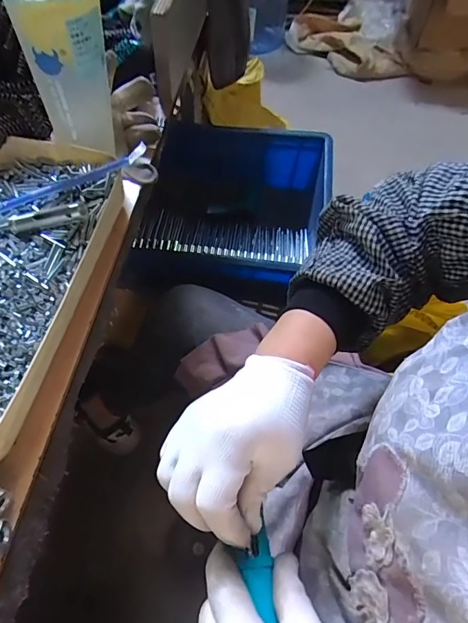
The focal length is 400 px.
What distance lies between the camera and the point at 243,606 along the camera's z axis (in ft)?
0.75

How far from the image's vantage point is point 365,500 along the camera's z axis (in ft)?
0.87

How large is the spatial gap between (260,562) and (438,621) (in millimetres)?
107

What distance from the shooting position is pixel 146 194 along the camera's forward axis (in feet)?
1.51

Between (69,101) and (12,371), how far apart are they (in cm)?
26.3

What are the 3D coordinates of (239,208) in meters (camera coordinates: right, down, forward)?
(0.010, -0.213, 0.823)

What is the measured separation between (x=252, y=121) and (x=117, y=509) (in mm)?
1166

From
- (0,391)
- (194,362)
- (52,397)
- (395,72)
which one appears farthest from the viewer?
(395,72)

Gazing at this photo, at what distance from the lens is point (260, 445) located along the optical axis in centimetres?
25.3

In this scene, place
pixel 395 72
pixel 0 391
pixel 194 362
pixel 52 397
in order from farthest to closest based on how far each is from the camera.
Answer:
pixel 395 72 > pixel 194 362 > pixel 52 397 > pixel 0 391

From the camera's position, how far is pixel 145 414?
838 millimetres

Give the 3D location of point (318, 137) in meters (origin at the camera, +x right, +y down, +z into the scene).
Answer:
(0.154, -0.321, 0.747)

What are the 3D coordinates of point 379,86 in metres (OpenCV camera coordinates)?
(0.585, -0.911, 1.655)

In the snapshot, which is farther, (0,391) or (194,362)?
(194,362)

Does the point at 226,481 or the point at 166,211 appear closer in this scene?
the point at 226,481

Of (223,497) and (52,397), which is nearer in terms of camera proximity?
(223,497)

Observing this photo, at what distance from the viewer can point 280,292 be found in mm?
737

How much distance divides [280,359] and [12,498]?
21.7 cm

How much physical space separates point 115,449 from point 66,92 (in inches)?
26.43

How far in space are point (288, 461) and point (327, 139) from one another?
0.65 metres

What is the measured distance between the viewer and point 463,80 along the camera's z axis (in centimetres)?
159.6

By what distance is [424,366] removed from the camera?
0.882 feet

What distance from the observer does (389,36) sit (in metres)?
1.56
